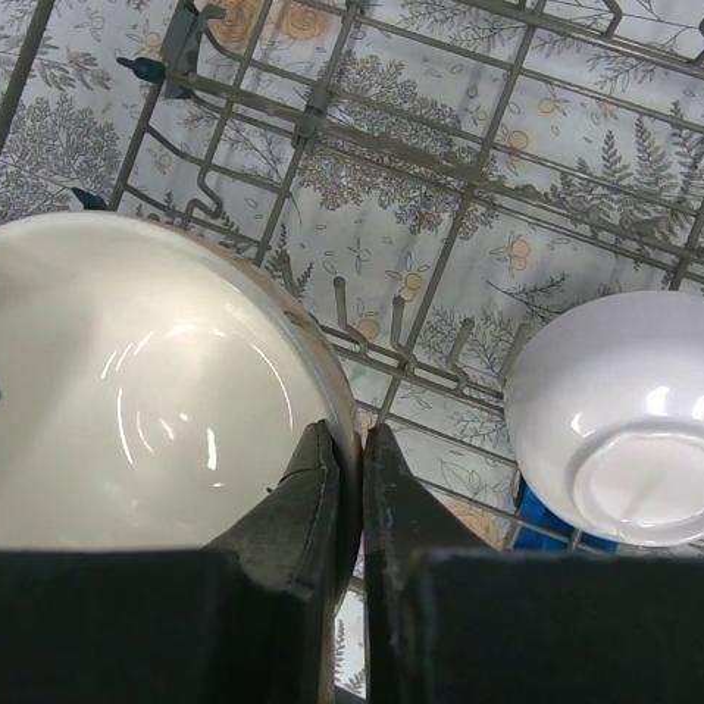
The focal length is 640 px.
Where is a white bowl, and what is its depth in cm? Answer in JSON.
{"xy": [645, 385], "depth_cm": 22.0}
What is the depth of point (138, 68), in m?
0.25
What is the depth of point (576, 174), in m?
0.34
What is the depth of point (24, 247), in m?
0.14
